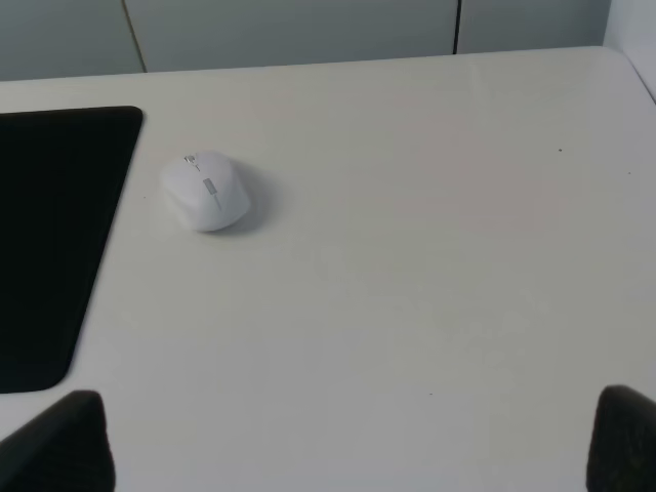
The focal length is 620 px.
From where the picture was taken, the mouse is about 49 centimeters away.
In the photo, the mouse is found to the left of the gripper.
